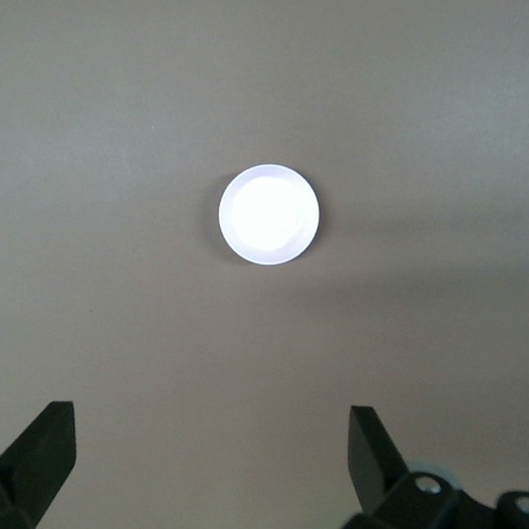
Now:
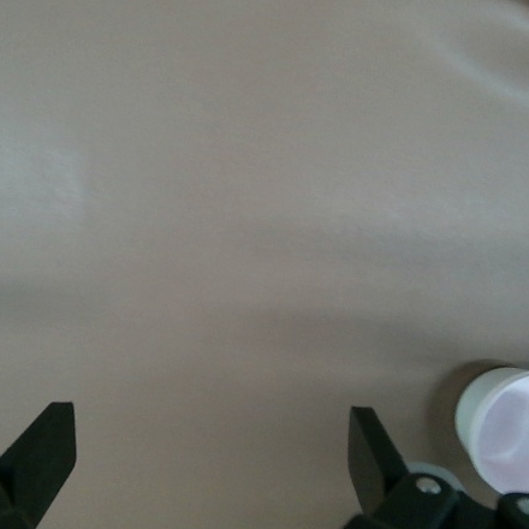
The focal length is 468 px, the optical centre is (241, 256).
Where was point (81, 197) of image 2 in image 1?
[325, 80]
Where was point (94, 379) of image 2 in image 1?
[351, 209]
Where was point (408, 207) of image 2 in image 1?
out of view
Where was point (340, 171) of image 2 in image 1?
[512, 21]
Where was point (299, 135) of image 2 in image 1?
[477, 0]
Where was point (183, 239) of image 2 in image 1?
[400, 97]
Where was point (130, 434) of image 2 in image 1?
[381, 245]
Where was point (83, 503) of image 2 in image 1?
[355, 298]
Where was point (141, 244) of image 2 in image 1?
[371, 106]
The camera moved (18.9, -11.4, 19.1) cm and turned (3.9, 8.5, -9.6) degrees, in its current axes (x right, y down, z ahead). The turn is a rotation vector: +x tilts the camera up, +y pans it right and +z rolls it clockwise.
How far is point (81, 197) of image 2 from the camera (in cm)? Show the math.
In image 1: (325, 80)
Lens distortion: small
With the camera's turn undone = (325, 80) rotated by (-3.9, -8.5, 9.6) degrees = (278, 128)
Parallax in x = 278 − 81 = 197 px
Pixels from centre = 278 − 241 = 37 px
Depth = (focal length × move right − pixels from centre × move ahead) ÷ parallax = (468 × 18.9 − 37 × 19.1) ÷ 197 = (8845.2 − 706.7) ÷ 197 = 8138.5 ÷ 197 = 41.3 cm
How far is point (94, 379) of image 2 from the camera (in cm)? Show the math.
In image 1: (351, 209)
Lens distortion: small
With the camera's turn undone = (351, 209) rotated by (-3.9, -8.5, 9.6) degrees = (283, 254)
Parallax in x = 283 − 94 = 189 px
Pixels from centre = 283 − 241 = 42 px
Depth = (focal length × move right − pixels from centre × move ahead) ÷ parallax = (468 × 18.9 − 42 × 19.1) ÷ 189 = (8845.2 − 802.2) ÷ 189 = 8043 ÷ 189 = 42.6 cm
